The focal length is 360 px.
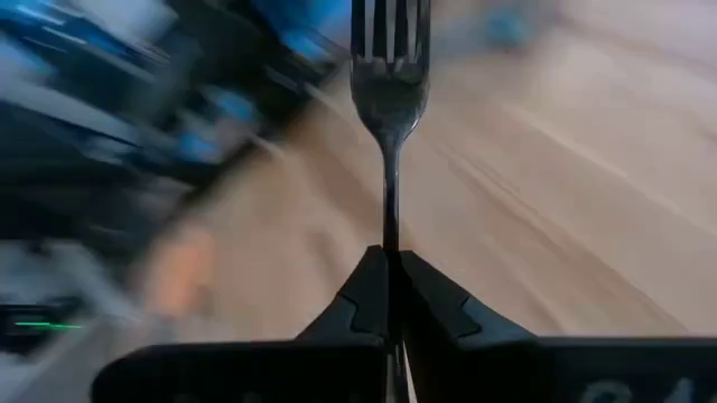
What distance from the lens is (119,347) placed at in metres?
0.455

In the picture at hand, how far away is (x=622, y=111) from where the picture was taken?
0.809 ft

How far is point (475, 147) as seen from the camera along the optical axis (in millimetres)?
302

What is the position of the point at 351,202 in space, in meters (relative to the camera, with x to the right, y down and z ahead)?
(-0.014, 0.001, 0.354)

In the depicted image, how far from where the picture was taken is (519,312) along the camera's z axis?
0.713 feet

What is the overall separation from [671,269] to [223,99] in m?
0.528

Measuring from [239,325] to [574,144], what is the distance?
0.329 m

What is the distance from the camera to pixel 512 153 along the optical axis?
278mm

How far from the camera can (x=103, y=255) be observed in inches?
21.33

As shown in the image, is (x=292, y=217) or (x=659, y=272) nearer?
(x=659, y=272)

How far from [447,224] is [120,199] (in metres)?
0.500

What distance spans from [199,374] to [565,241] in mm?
236

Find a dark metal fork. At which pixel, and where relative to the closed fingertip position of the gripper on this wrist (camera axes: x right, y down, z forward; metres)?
(388,67), offset (-0.004, -0.057, -0.005)

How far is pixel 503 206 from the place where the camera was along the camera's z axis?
259 mm

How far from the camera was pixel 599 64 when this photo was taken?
0.275 meters

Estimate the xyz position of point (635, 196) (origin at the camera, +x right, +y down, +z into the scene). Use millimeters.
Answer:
(161, -3, 214)

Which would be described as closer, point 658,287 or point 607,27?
point 658,287

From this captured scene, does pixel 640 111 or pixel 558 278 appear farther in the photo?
pixel 640 111
